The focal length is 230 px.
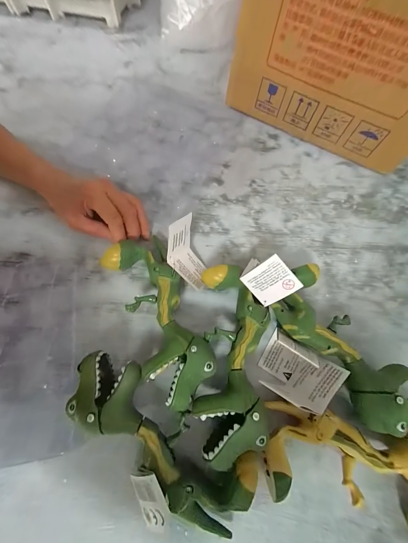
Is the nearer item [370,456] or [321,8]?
[370,456]

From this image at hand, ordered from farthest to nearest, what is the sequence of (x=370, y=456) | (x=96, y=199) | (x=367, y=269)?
(x=367, y=269)
(x=96, y=199)
(x=370, y=456)

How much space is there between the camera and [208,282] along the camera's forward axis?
26.8 cm

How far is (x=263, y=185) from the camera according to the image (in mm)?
370

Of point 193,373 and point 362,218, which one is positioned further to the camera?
point 362,218

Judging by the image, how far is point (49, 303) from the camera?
278mm

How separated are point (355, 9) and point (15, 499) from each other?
2.013 ft

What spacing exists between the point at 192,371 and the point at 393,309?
0.272m

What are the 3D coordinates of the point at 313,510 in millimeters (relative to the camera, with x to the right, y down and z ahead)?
(107, 236, 218)

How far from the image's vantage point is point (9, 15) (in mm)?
520

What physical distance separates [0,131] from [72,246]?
0.188 meters

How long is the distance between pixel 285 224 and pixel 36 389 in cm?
37.6

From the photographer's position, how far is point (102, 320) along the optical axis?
0.904ft

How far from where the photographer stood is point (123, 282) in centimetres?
29.6

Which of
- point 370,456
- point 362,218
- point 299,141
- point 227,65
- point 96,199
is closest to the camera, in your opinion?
point 370,456

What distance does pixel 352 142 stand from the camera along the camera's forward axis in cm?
37.0

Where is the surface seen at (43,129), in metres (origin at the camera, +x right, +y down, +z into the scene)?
(-0.279, -0.244, 0.401)

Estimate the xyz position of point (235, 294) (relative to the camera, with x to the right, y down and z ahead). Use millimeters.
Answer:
(40, 31, 299)

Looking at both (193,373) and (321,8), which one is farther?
(321,8)

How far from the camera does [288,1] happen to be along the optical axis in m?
0.292

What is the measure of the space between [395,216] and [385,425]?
0.294m

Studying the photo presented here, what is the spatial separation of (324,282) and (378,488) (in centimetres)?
22.2

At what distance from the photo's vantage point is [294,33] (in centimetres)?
30.6
